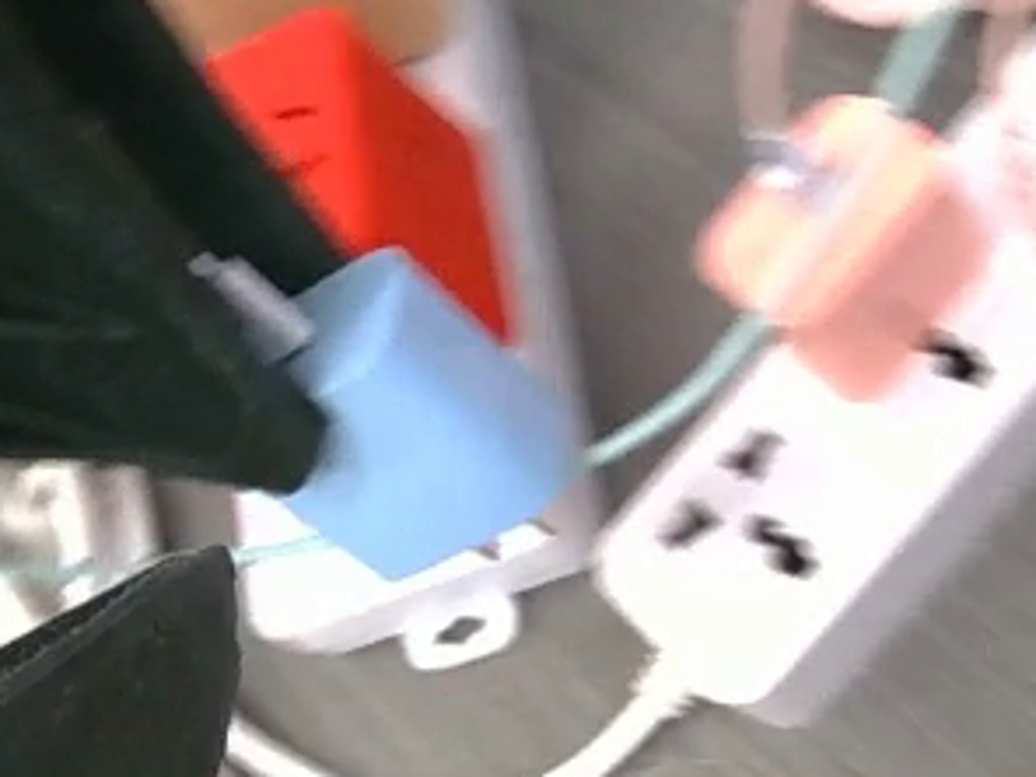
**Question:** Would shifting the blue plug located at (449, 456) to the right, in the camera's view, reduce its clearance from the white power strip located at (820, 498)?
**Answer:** yes

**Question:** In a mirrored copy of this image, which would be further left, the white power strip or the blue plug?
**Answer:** the white power strip

